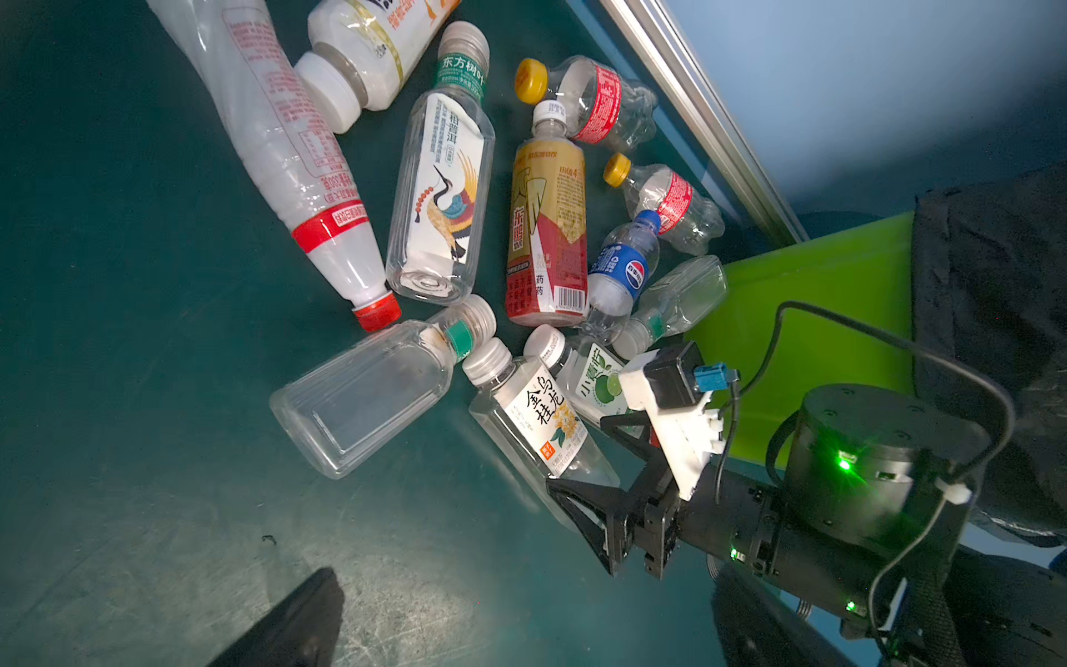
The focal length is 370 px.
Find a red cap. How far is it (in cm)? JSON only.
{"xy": [375, 315], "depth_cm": 26.5}
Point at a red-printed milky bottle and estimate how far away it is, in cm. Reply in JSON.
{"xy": [283, 140], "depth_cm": 21.2}
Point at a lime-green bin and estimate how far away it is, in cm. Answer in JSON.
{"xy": [846, 272], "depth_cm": 36.0}
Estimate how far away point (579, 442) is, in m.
0.337
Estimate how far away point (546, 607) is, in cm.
38.6
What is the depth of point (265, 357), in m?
0.251
